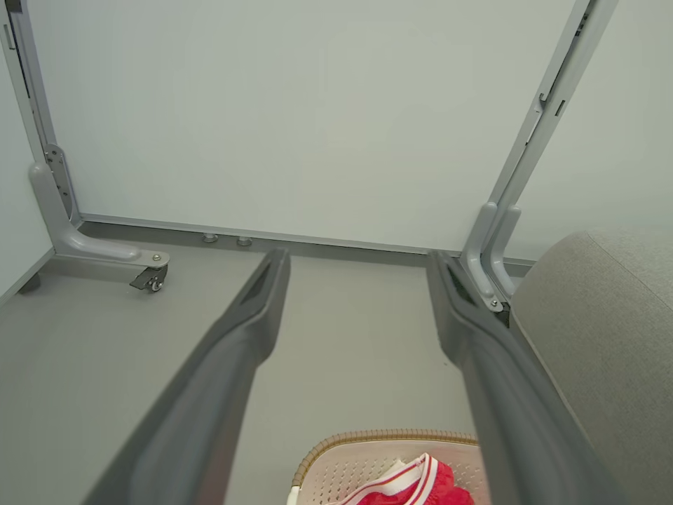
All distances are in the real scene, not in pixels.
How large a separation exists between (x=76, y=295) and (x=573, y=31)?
1.11 metres

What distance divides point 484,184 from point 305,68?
1.583 feet

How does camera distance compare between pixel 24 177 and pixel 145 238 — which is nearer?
pixel 24 177

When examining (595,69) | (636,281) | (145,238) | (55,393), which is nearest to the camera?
(636,281)

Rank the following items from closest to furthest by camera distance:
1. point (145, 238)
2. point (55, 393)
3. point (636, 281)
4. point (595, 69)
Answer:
point (636, 281)
point (55, 393)
point (595, 69)
point (145, 238)

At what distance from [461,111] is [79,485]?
2.924 ft

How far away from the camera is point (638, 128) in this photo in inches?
29.03

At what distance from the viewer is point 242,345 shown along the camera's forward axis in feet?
0.25

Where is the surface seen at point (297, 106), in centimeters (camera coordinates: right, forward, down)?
(-7.5, 66.9, -28.9)

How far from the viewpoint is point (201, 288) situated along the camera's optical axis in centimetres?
77.1

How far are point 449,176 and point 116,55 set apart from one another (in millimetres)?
704

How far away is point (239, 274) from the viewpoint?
825 millimetres

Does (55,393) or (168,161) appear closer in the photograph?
(55,393)

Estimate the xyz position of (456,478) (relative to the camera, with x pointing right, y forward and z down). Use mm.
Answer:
(165, 467, 311)

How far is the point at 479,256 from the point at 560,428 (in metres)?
0.91

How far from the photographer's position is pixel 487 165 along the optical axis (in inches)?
30.61

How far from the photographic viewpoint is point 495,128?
0.72 metres

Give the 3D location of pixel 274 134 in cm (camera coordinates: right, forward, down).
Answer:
(-12.5, 69.9, -24.2)

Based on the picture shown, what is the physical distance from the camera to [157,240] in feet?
2.86

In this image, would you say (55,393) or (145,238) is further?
(145,238)

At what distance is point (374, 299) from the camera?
0.83m

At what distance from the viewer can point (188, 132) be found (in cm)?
68.4

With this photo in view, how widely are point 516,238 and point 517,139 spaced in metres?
0.28
